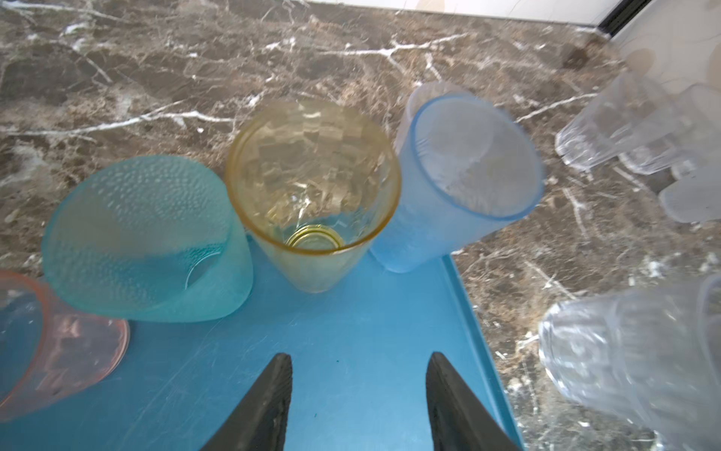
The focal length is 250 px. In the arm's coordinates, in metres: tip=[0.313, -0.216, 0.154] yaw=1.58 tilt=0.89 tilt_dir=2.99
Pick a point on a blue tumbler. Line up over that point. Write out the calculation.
Blue tumbler: at (139, 227)
Where the gripper would land: (324, 355)
Error right in the image ≈ -0.123 m
Error up in the image ≈ 0.071 m
Image right, in the arm's axes = (cos(yaw), sin(yaw)) = (cos(1.58), sin(1.58)) = (-0.009, 1.000)
Image up, in the arm's axes = (-sin(yaw), cos(yaw)) = (-1.000, -0.009)
Move = error right × image right + error up × image up = -0.123 × (-0.009, 1.000) + 0.071 × (-1.000, -0.009) = (-0.070, -0.124) m
New position = tip + move = (0.313, -0.216) + (-0.070, -0.124) = (0.243, -0.340) m
Length of the move = √((-0.070)² + (-0.124)²) = 0.142 m
Already lined up (within 0.02 m)? 0.142 ≥ 0.02, so no
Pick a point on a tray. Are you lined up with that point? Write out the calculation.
Tray: at (361, 334)
Where the gripper would land: (324, 355)
Error right in the image ≈ 0.033 m
Error up in the image ≈ 0.016 m
Image right, in the arm's axes = (cos(yaw), sin(yaw)) = (cos(1.58), sin(1.58)) = (-0.009, 1.000)
Image up, in the arm's axes = (-sin(yaw), cos(yaw)) = (-1.000, -0.009)
Move = error right × image right + error up × image up = 0.033 × (-0.009, 1.000) + 0.016 × (-1.000, -0.009) = (-0.016, 0.033) m
New position = tip + move = (0.313, -0.216) + (-0.016, 0.033) = (0.297, -0.183) m
Length of the move = √((-0.016)² + 0.033²) = 0.037 m
Lined up (within 0.02 m)? 0.037 ≥ 0.02, so no
